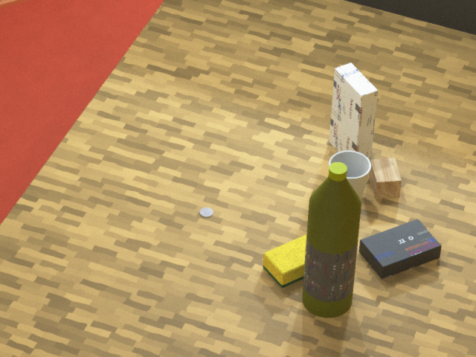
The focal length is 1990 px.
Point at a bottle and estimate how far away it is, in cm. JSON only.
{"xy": [331, 245], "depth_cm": 334.8}
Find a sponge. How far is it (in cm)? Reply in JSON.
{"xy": [286, 262], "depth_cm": 351.3}
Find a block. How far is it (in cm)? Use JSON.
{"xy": [384, 178], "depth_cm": 367.5}
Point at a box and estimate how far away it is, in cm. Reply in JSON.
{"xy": [352, 111], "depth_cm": 368.3}
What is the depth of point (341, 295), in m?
3.435
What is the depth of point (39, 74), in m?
5.136
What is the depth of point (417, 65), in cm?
399.4
